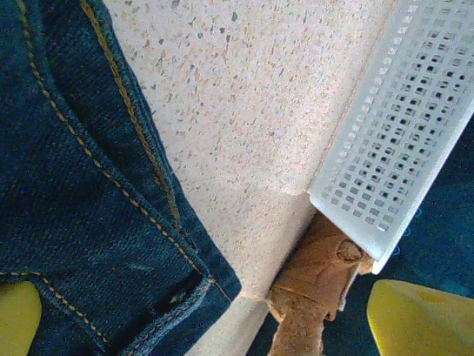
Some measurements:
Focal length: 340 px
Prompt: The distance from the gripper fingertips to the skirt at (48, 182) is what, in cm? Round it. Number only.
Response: 5

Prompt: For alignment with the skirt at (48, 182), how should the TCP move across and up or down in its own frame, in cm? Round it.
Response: left by 4, then up by 3

